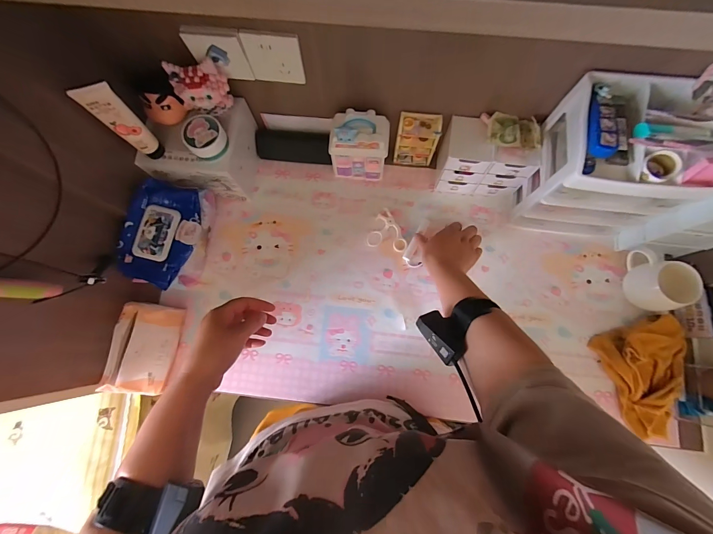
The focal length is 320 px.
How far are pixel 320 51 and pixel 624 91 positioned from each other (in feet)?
1.492

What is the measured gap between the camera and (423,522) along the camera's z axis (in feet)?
0.622

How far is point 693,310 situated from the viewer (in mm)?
602

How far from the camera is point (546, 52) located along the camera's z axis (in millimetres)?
499

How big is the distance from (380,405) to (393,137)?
1.591 ft

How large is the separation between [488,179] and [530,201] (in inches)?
3.40

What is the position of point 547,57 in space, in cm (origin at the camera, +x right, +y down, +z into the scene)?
(29.9, -32.9, 50.2)

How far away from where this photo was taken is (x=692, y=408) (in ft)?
1.906

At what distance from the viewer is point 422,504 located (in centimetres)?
19.9

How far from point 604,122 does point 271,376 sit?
0.672 m

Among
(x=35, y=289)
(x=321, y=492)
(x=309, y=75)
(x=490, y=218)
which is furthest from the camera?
(x=490, y=218)

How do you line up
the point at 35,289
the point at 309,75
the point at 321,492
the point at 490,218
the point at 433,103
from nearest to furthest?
the point at 321,492 < the point at 35,289 < the point at 309,75 < the point at 433,103 < the point at 490,218

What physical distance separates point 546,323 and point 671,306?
0.633 feet

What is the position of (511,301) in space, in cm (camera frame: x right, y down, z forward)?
(30.4, 6.8, 63.0)

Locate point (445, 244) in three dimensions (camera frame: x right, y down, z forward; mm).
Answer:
(156, -40, 560)

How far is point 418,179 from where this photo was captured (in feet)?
2.273

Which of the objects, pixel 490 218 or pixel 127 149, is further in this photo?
pixel 490 218

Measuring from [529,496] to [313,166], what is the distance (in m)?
0.655

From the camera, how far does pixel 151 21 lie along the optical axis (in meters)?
0.517

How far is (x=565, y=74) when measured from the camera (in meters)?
0.503

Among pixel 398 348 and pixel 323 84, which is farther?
pixel 398 348

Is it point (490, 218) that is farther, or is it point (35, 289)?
point (490, 218)

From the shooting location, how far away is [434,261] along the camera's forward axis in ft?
1.766
